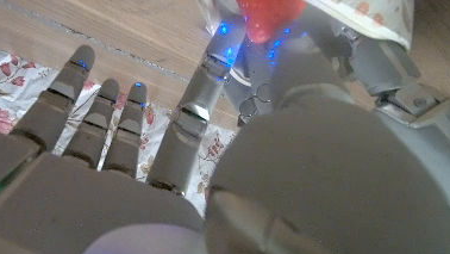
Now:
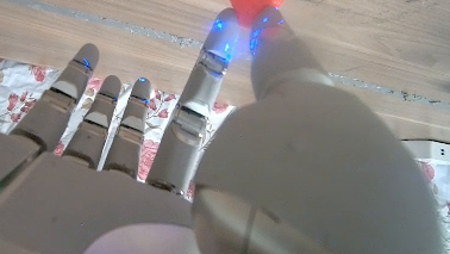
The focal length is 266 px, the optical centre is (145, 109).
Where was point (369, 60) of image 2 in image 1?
[167, 54]
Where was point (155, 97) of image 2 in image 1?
[10, 62]
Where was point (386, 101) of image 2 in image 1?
hidden
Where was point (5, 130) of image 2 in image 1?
out of view
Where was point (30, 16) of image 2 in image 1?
out of view
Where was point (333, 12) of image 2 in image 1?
out of view
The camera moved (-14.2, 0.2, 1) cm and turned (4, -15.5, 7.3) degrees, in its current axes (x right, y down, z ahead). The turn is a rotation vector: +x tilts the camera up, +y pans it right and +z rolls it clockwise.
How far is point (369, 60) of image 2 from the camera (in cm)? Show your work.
Match in image 1: (167, 54)
Lens distortion: small
With the camera's turn undone = (167, 54) rotated by (-4, 15.5, -7.3) degrees = (236, 63)
Disparity in x = 236 - 369 = -133 px
Pixels from centre = 236 - 145 = 91 px
Depth = (focal length × move right - pixels from centre × move ahead) / disparity = (266 × (-14.2) - 91 × 1) / (-133) = (-3777.2 - 91) / (-133) = -3868.2 / (-133) = 29.1 cm
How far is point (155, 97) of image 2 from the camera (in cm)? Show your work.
Match in image 1: (10, 62)
Lens distortion: small
With the camera's turn undone = (10, 62) rotated by (-4, 15.5, -7.3) degrees = (89, 96)
Disparity in x = 89 - 155 = -66 px
Pixels from centre = 89 - 145 = -56 px
Depth = (focal length × move right - pixels from centre × move ahead) / disparity = (266 × (-14.2) - (-56) × 1) / (-66) = (-3777.2 - (-56)) / (-66) = -3721.2 / (-66) = 56.4 cm
